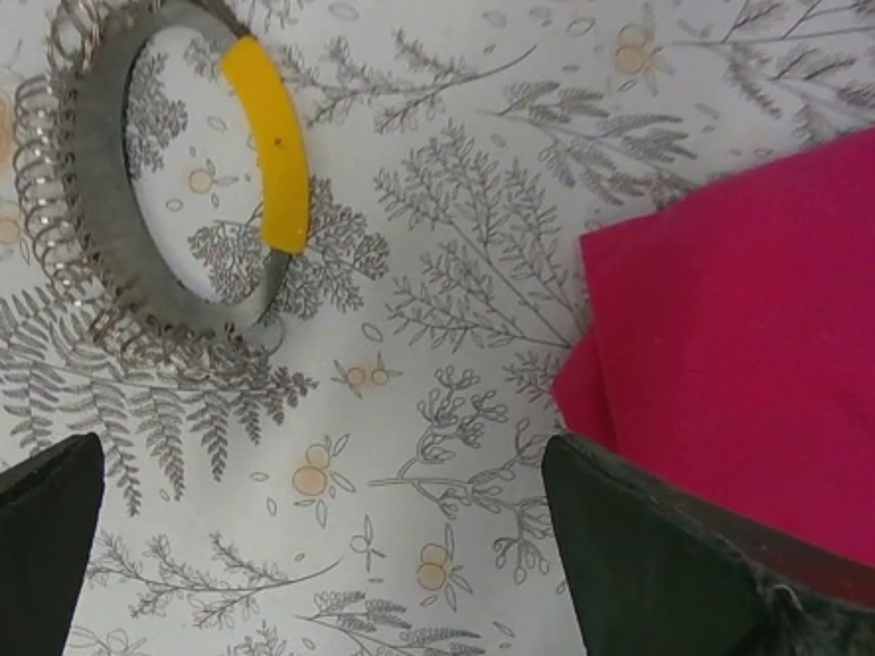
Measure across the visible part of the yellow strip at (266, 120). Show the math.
Real span ≈ 8.2 cm
Opposite edges: (247, 39), (298, 252)
Span in the image = sqrt((298 - 247)^2 + (252 - 39)^2) = 219 px
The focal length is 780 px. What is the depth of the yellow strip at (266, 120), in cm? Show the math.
Distance = focal length * real span / span in the image = 780 * 8.2 / 219 = 29.2 cm
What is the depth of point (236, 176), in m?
0.296
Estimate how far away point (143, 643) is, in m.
0.306
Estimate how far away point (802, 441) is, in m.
0.247
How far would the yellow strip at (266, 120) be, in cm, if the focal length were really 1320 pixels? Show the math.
Distance = focal length * real span / span in the image = 1320 * 8.2 / 219 = 49.4 cm
